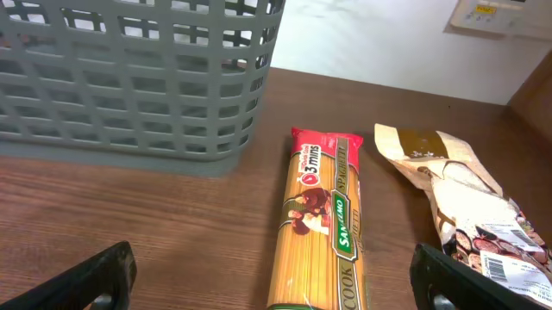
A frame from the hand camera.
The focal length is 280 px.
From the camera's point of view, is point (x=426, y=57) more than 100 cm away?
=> no
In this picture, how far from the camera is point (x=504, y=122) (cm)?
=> 56.4 cm
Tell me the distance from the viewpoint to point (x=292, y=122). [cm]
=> 44.3 cm
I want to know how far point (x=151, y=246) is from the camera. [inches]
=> 9.9 in
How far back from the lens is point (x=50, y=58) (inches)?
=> 8.2 in
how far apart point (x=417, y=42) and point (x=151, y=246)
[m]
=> 0.590 m
